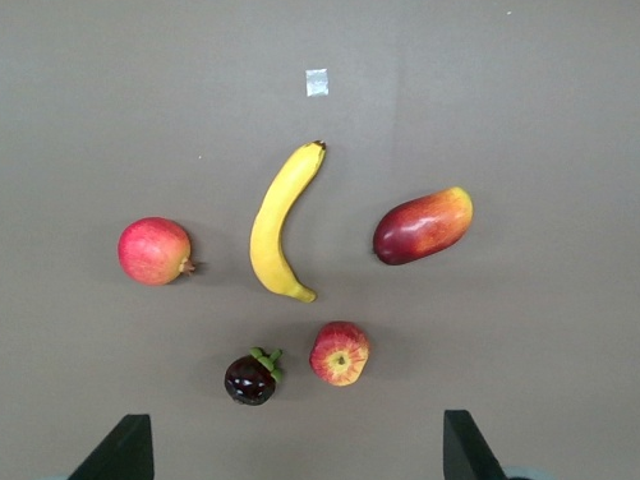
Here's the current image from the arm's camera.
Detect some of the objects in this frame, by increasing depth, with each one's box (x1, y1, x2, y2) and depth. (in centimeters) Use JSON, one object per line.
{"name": "red apple", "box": [373, 186, 473, 266], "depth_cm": 53.6}
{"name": "red apple", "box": [309, 322, 370, 386], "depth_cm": 55.6}
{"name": "yellow banana", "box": [249, 140, 326, 303], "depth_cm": 57.4}

